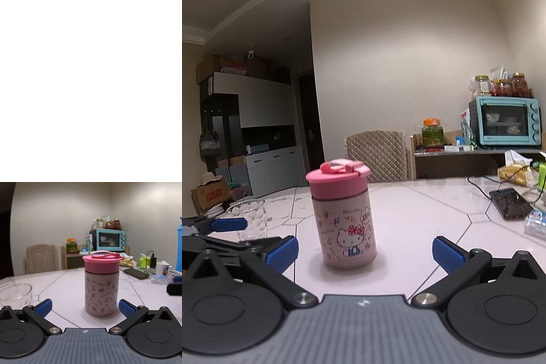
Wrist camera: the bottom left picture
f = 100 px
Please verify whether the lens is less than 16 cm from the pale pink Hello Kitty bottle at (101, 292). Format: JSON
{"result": false}
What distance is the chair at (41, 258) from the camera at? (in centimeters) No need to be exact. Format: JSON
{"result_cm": 118}
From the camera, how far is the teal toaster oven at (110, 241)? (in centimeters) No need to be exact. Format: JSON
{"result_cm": 137}
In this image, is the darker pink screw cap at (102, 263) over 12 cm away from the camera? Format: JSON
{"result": true}
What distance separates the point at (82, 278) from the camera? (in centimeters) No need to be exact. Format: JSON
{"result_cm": 52}
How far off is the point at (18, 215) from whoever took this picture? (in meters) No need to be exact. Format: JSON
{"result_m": 1.02}
